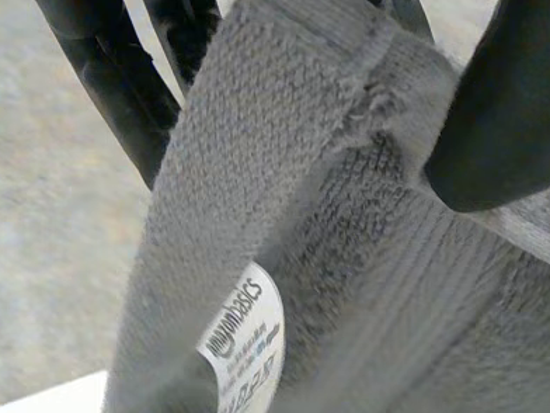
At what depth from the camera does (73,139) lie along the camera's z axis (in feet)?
2.04

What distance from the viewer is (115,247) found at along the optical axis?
0.63m

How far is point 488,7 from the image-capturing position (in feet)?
2.37

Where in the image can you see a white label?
(237,384)

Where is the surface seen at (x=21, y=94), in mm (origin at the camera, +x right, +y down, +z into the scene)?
(-264, -118, 611)

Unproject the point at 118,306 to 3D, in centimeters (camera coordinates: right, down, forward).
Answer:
(-17.1, 11.1, 63.5)

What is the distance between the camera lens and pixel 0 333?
61.2 centimetres

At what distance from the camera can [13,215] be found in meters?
0.61

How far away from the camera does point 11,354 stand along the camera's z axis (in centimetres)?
61.4

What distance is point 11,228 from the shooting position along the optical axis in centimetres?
61.2

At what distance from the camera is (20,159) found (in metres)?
0.61
